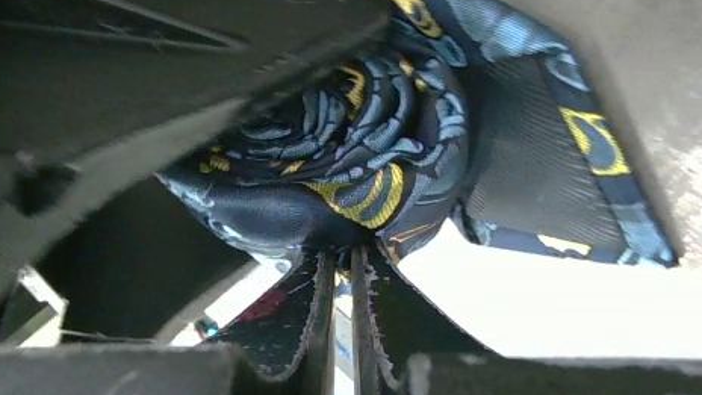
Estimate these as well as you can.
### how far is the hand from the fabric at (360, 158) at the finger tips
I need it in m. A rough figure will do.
That's about 0.03 m.

